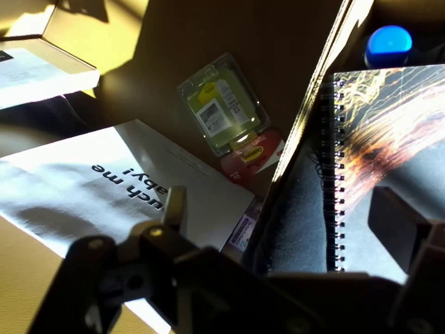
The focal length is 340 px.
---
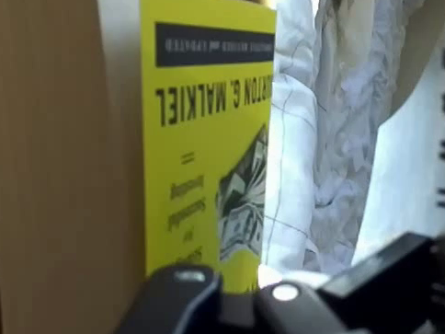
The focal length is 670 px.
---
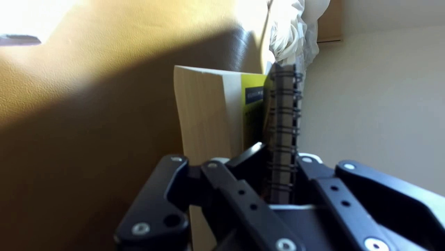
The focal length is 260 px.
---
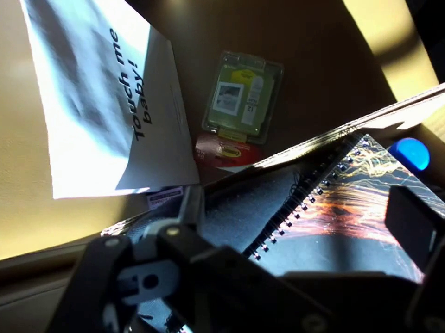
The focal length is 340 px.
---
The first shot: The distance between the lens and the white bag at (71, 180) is 358 mm.
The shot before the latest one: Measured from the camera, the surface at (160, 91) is 257 mm away.
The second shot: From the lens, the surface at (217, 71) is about 216 mm away.
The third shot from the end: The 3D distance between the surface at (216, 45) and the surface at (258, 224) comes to 92 mm.
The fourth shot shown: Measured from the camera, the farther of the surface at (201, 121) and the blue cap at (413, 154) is the surface at (201, 121).
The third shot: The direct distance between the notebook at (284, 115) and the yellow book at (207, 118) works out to 60 mm.
